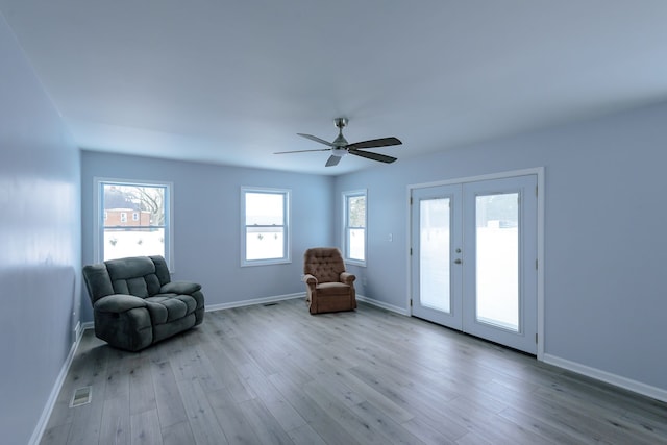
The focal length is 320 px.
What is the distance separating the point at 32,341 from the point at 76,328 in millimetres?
2237

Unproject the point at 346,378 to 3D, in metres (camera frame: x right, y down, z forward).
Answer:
(0.13, 1.51, 3.07)

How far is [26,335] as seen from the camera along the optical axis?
77.7 inches

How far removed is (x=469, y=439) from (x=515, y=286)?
210 cm

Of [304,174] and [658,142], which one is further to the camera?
[304,174]

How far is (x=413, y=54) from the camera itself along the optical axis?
199cm

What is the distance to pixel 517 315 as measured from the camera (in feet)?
12.3

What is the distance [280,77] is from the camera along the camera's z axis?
2.29 meters

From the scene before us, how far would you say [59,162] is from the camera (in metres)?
3.00

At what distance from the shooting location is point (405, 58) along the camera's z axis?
2039 mm

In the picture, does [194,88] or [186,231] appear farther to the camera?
[186,231]

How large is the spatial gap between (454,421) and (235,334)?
2.94 meters

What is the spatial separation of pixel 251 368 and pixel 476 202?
132 inches

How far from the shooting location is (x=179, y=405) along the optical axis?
8.63 ft

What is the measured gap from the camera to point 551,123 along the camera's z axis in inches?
130

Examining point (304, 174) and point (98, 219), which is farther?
point (304, 174)

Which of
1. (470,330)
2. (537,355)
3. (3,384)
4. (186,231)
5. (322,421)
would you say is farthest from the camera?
(186,231)

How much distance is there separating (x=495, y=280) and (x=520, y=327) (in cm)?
59

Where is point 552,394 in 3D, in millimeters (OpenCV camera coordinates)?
(1922, 1506, 2791)

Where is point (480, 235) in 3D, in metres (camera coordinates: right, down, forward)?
(1.91, 0.16, 4.13)

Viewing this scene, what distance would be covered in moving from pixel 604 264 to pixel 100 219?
20.3ft

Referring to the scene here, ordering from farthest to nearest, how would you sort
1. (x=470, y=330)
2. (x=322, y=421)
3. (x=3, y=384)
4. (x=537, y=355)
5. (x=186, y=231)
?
(x=186, y=231)
(x=470, y=330)
(x=537, y=355)
(x=322, y=421)
(x=3, y=384)

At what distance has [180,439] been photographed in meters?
2.21
